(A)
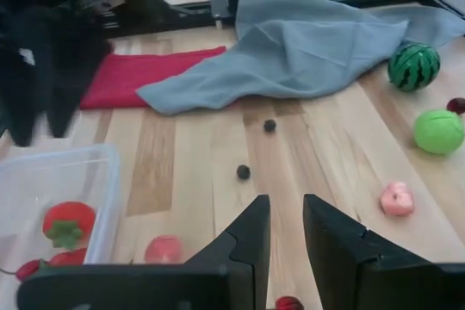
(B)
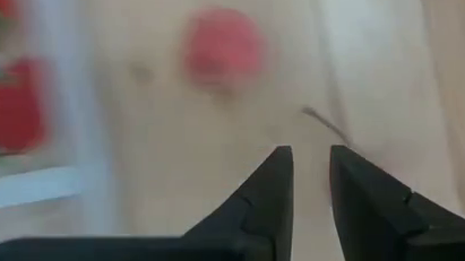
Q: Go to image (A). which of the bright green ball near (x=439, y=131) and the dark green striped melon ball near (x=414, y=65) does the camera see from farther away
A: dark green striped melon ball
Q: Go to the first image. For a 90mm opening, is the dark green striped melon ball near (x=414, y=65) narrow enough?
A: Yes.
